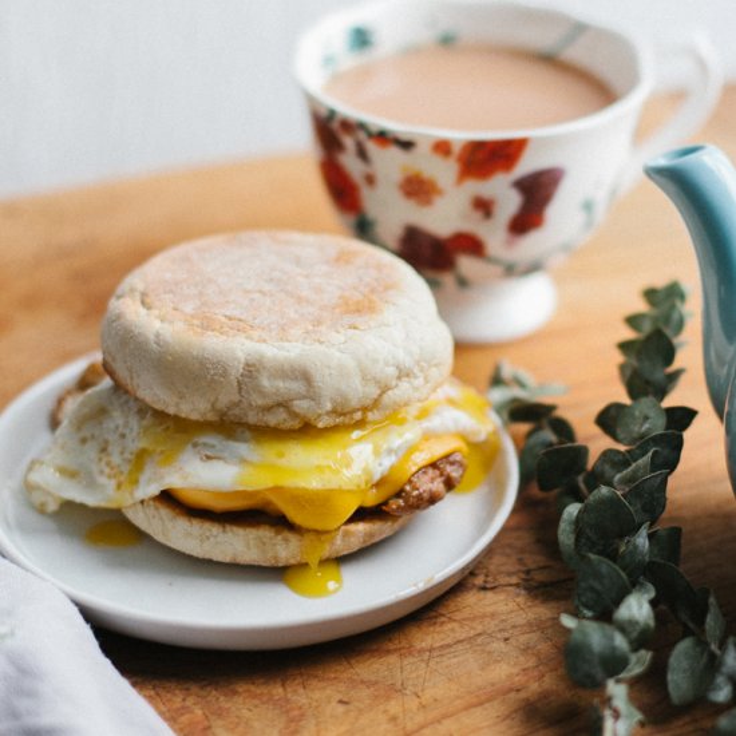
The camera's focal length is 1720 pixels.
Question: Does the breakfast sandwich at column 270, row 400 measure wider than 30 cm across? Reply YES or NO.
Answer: NO

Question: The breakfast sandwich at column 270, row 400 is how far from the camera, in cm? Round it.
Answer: roughly 44 cm

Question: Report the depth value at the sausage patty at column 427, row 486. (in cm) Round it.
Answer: roughly 46 cm

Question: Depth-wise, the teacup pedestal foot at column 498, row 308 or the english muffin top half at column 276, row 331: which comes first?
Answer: the english muffin top half

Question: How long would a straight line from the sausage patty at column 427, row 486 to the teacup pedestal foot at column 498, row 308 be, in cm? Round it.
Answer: roughly 15 cm

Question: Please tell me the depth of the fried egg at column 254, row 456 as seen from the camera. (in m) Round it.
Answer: roughly 0.44 m

